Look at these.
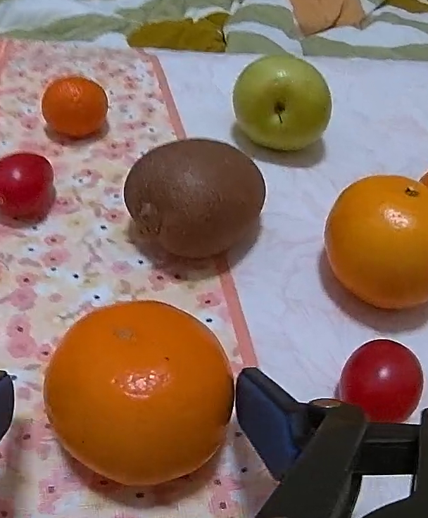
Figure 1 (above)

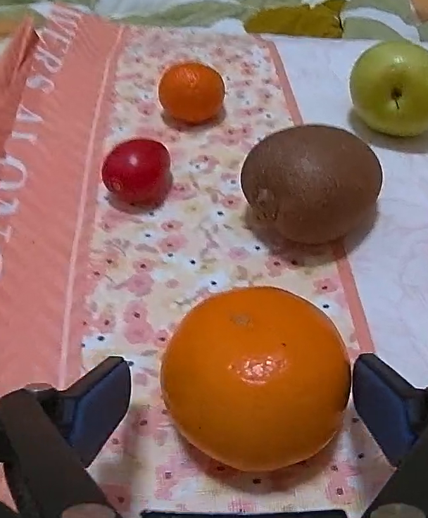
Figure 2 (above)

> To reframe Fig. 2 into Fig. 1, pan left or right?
Right
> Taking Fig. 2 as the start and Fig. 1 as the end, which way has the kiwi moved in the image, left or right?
Left
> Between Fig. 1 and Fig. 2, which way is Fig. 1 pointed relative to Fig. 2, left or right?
Right
